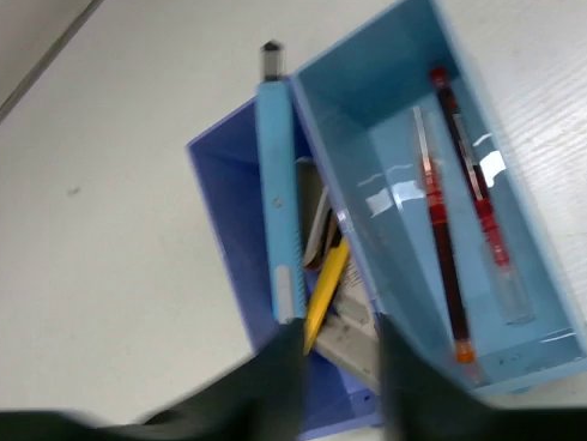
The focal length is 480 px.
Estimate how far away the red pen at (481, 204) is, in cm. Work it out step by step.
Physical size ≈ 14.1 cm
Endpoints: (436, 69), (521, 321)
Apparent size = √((521 − 436)² + (321 − 69)²) = 266 px
Distance = focal length × physical size ÷ apparent size = 480 × 14.1 ÷ 266 = 25.4 cm
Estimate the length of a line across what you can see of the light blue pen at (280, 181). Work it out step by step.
Physical size ≈ 1.7 cm
Endpoints: (263, 183), (296, 180)
Apparent size = √((296 − 263)² + (183 − 180)²) = 33 px
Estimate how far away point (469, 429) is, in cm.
3.9
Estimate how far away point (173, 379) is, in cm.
36.6
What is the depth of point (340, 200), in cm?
21.5
